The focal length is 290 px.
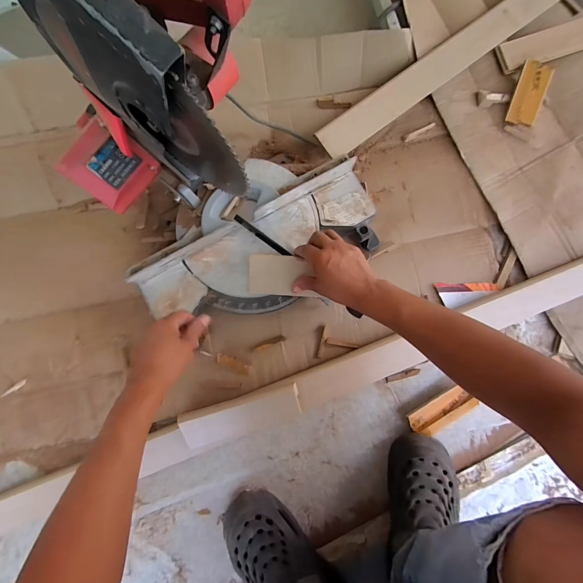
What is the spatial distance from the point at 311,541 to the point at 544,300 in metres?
0.65

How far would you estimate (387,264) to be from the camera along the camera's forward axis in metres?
0.60

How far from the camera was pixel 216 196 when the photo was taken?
1.636ft

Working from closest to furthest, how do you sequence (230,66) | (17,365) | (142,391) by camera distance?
(230,66) < (142,391) < (17,365)

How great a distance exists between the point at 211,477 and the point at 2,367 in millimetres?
442

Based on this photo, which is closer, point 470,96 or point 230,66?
point 230,66

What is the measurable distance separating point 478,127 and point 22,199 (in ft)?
3.05

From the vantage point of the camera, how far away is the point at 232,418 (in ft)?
1.80

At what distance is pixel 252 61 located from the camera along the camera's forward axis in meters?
0.56

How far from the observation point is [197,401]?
0.56 metres

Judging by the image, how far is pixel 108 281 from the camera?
22.48 inches

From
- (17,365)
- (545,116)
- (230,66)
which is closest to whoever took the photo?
(230,66)

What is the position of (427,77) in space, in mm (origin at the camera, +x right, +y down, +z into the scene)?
(269, -423, 570)

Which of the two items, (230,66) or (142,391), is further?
(142,391)

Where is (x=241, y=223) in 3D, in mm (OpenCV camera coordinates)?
(-91, -126, 529)

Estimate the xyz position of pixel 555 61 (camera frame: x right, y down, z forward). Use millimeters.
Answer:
(535, -466, 585)

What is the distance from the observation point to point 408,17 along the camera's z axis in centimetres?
56.2

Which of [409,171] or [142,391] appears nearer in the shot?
[142,391]

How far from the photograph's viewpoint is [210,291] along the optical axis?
0.54m

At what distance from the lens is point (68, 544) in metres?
0.26

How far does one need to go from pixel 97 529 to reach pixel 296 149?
643mm

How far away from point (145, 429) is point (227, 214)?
0.35 meters

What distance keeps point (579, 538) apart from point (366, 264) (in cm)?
32.9
